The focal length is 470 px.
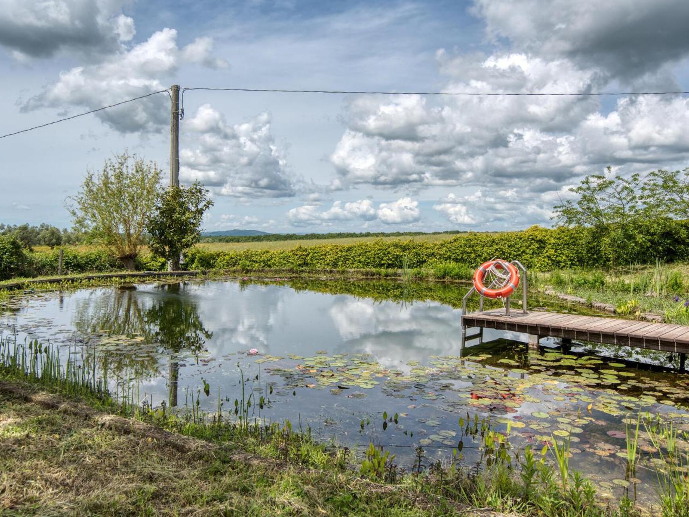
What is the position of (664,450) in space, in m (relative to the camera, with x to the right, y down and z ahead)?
(2.27, 1.36, 3.31)

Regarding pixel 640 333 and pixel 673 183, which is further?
pixel 673 183

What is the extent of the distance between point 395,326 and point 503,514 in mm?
6047

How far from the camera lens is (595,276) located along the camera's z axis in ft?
41.6

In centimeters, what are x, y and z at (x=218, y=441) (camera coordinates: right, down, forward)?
(-80, 116, 301)

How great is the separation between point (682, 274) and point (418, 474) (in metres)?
13.3

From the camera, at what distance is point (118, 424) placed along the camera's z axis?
123 inches

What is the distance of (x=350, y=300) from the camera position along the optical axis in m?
11.6

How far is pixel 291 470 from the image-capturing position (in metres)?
2.51

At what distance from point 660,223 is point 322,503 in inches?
630

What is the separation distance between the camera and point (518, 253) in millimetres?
16567

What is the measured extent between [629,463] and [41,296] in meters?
11.7

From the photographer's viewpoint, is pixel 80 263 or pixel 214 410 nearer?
pixel 214 410

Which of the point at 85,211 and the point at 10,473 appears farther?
the point at 85,211

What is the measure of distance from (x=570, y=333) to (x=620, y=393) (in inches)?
69.8

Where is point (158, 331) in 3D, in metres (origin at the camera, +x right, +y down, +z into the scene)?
(-2.87, 1.13, 7.35)

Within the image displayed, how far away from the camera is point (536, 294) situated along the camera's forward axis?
41.4 ft

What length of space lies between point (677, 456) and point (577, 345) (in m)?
4.06

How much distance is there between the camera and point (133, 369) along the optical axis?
5158 mm

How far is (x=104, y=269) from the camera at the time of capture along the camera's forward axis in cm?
1711

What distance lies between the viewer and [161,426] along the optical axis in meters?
3.35

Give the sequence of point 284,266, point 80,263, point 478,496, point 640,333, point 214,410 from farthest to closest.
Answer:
point 284,266, point 80,263, point 640,333, point 214,410, point 478,496

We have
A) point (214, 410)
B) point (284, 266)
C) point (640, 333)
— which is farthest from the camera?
point (284, 266)
